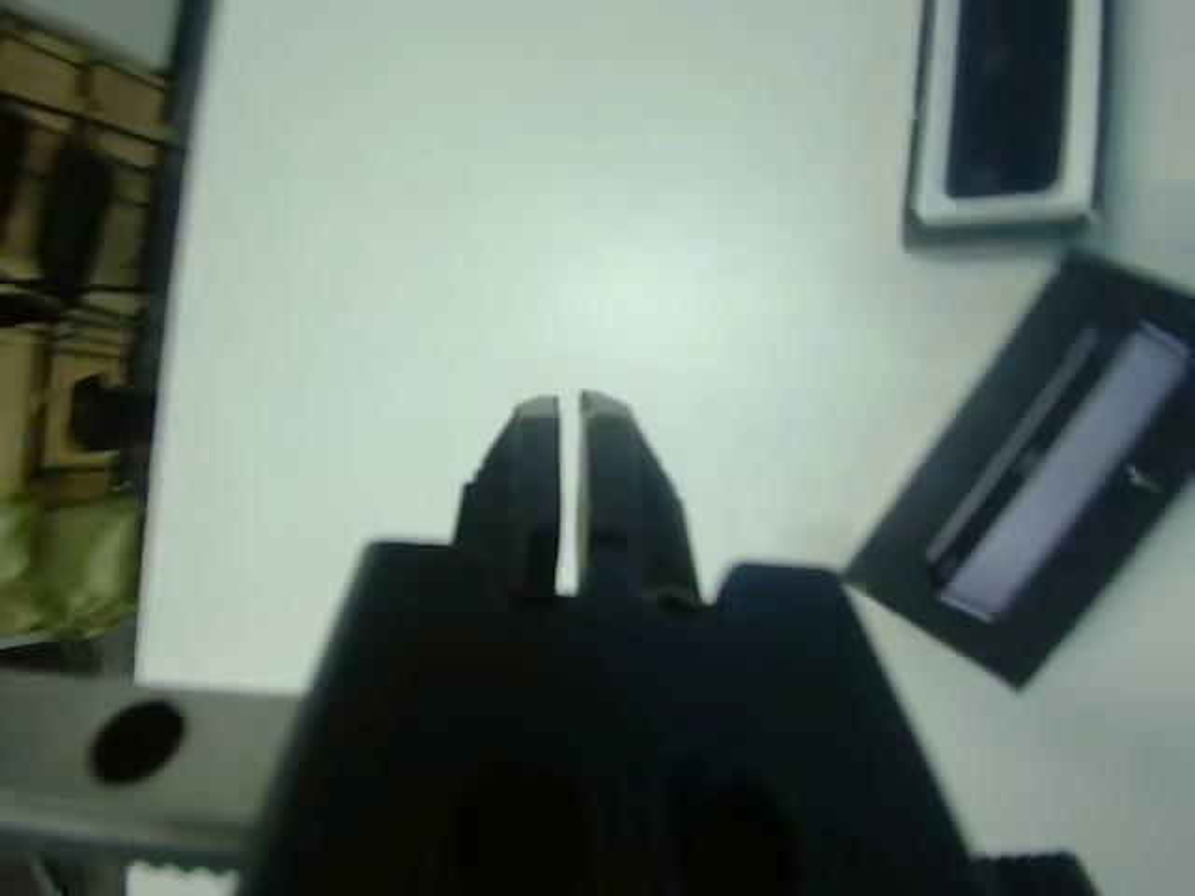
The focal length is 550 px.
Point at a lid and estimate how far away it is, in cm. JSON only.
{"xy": [1046, 486], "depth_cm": 14.6}
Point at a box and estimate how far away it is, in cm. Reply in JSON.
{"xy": [1003, 204], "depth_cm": 15.4}
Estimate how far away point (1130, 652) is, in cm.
15.3
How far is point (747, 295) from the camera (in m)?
0.21
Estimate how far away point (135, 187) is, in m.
1.91
